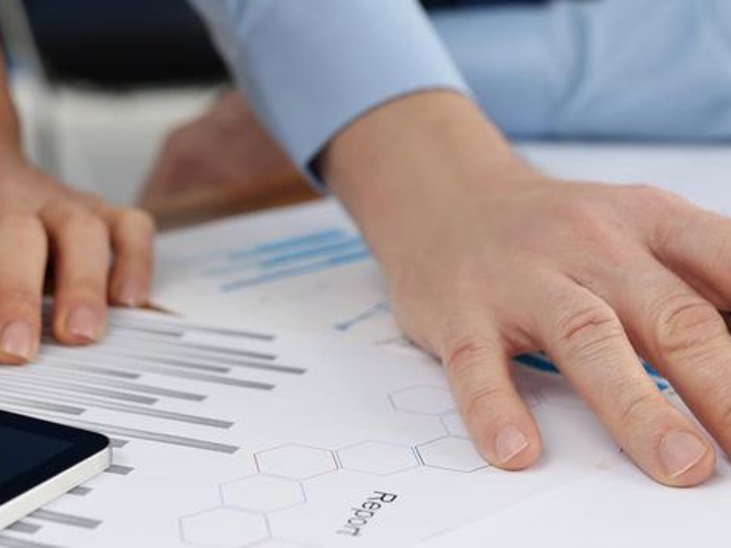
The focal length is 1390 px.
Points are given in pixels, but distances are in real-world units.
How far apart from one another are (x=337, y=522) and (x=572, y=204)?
21cm

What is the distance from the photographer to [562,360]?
497mm

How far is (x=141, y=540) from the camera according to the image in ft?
1.28

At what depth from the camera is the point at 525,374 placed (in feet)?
1.75

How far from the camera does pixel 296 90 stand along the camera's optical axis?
70 centimetres

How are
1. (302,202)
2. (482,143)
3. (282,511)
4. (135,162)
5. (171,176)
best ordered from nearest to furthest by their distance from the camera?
(282,511), (482,143), (302,202), (171,176), (135,162)

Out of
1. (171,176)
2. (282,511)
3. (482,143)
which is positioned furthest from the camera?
(171,176)

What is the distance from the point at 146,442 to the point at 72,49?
1777 millimetres

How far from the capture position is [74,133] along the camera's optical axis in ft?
10.8

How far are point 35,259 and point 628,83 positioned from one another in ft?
1.56

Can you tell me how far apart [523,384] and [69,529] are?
7.6 inches

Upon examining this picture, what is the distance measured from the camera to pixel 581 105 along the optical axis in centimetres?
93

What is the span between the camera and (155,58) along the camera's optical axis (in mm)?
2195

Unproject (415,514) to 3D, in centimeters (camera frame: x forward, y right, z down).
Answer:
(41, 1, 7)

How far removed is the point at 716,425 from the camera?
1.49 ft

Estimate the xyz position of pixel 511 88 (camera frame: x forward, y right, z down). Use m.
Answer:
(0.94, 0.10, -0.13)

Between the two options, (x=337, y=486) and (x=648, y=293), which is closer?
(x=337, y=486)

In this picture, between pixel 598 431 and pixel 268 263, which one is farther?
pixel 268 263

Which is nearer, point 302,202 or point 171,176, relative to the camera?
point 302,202

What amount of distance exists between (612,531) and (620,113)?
569mm

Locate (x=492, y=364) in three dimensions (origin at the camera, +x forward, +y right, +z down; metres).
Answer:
(0.50, 0.05, 0.03)

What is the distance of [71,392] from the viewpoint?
1.68 ft

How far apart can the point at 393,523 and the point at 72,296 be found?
9.3 inches
